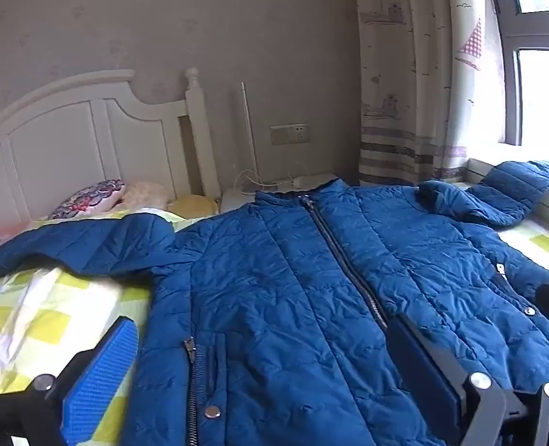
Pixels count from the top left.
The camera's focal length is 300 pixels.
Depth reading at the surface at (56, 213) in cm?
92.6 cm.
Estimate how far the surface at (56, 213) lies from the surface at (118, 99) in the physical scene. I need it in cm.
55.3 cm.
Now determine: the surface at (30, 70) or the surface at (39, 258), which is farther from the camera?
The surface at (30, 70).
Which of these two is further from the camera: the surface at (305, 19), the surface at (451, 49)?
The surface at (305, 19).
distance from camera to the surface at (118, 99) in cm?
109.6 cm.
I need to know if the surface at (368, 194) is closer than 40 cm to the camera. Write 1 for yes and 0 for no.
0
